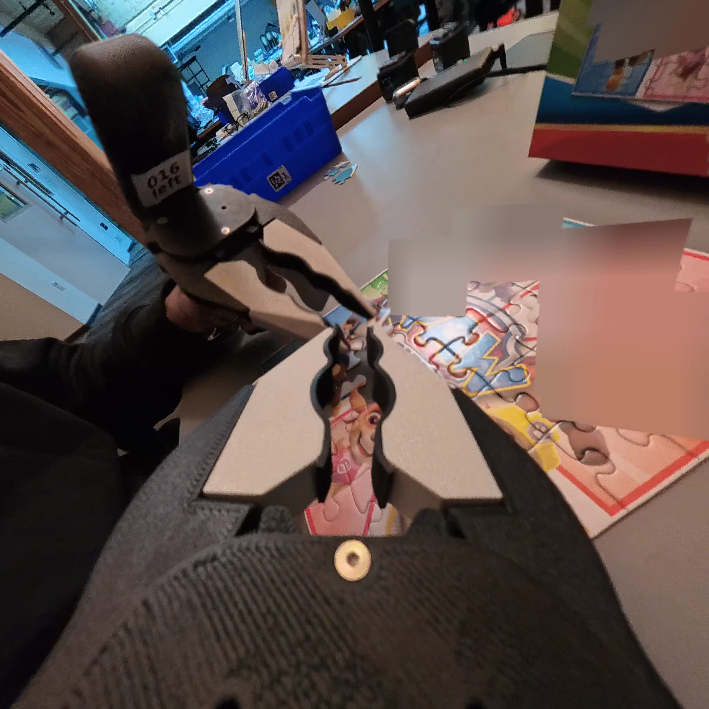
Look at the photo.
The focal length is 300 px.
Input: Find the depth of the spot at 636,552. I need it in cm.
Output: 11.0 cm
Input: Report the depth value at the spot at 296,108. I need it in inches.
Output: 19.6 in
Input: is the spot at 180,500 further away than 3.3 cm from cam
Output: yes
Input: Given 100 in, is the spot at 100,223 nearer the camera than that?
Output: no
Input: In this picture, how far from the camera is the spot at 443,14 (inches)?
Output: 98.4 in
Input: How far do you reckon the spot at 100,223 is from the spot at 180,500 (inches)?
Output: 254.3 in
